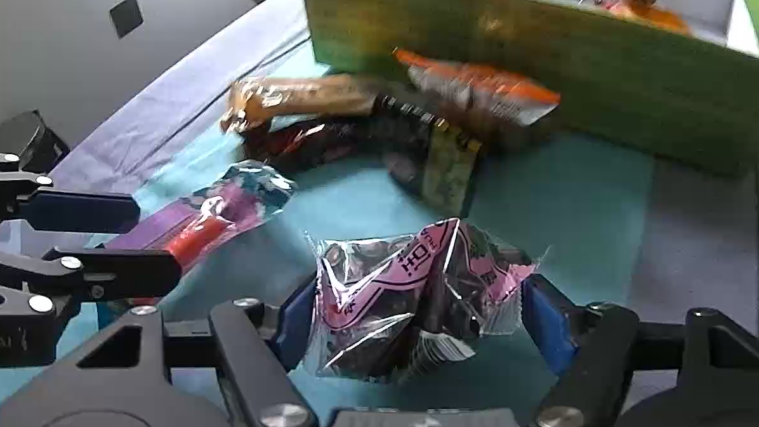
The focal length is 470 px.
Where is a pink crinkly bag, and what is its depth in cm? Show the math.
Location: (418, 298)
Edges: (406, 234), (429, 364)
Span in pixels = √((429 − 406)² + (364 − 234)²) = 132 px
Physical span ≈ 3.7 cm
Depth = focal length × physical span ÷ span in pixels = 470 × 3.7 ÷ 132 = 13.2 cm
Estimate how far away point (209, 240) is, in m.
0.179
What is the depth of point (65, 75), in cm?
87.1
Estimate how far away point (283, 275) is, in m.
0.191
